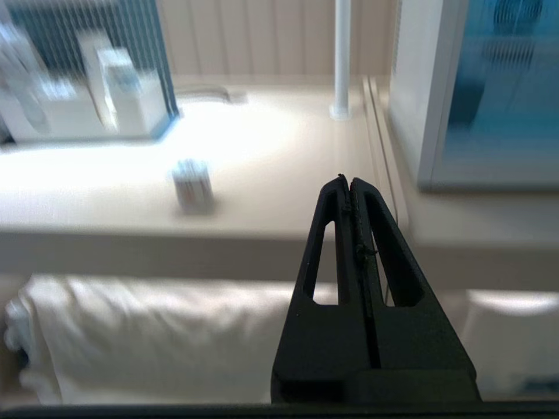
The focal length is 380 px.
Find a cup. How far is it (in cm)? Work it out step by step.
Pixel: (193, 185)
Edges: (187, 159), (198, 213)
Span in the image = sqrt((198 - 187)**2 + (213 - 159)**2) = 55 px
Real span ~ 8.0 cm
Depth = focal length * real span / span in the image = 380 * 8.0 / 55 = 55.3 cm
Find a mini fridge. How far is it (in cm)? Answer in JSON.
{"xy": [409, 88], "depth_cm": 62.1}
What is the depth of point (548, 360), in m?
0.767
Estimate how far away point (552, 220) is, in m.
0.525
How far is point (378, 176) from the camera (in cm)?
58.2
